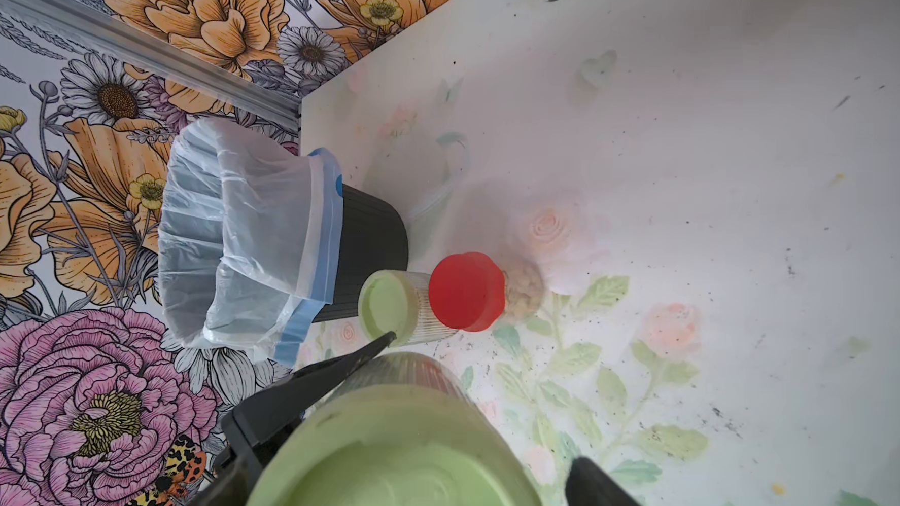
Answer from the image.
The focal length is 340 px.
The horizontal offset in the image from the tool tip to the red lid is 50 millimeters right.
